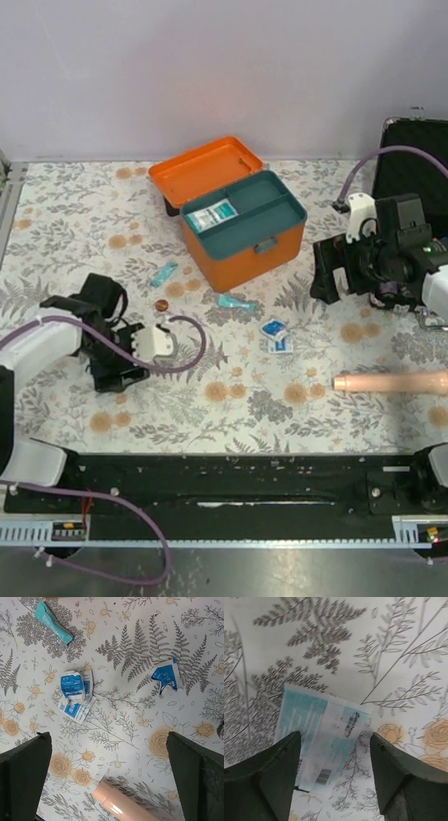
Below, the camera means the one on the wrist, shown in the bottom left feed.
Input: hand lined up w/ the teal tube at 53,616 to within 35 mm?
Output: No.
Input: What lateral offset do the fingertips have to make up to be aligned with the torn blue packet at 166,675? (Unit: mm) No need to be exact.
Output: 74 to the right
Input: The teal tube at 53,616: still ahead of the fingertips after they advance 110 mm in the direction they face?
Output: Yes.
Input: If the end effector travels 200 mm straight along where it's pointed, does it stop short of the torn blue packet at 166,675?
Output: No.
